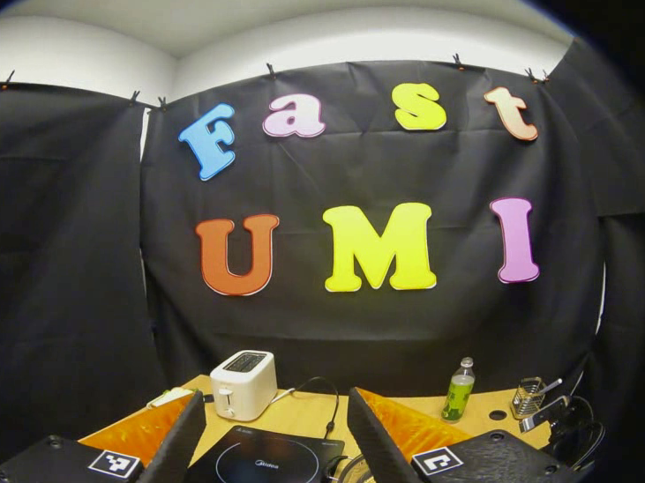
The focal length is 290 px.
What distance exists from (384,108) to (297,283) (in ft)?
2.440

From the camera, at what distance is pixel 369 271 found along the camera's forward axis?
837mm

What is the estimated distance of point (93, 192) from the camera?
79.8cm

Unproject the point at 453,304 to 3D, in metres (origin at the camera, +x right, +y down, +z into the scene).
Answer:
(0.404, 0.201, 0.772)

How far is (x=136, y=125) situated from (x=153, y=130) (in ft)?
0.313

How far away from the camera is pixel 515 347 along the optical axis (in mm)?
694

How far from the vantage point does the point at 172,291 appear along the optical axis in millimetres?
931

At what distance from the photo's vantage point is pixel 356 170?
887 mm

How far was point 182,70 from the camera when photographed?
138.0 centimetres

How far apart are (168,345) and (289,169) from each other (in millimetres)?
895

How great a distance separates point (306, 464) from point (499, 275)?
30.18 inches

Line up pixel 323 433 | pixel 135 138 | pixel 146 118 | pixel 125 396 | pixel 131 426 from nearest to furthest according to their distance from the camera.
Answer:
pixel 131 426
pixel 323 433
pixel 125 396
pixel 135 138
pixel 146 118

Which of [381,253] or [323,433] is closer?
[323,433]

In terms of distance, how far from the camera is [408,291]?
0.806 m

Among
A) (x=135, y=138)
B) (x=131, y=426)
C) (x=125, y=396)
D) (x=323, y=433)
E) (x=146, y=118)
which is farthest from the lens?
(x=146, y=118)

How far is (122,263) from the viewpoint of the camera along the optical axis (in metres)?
0.861

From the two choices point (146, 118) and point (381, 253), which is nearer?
point (381, 253)

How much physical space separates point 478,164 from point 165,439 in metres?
1.007

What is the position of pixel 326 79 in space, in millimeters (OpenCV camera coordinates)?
(40, -709, 923)

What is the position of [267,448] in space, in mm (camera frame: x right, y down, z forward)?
(-94, 467, 414)

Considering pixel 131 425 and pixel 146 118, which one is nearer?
pixel 131 425

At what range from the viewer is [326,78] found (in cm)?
92.3
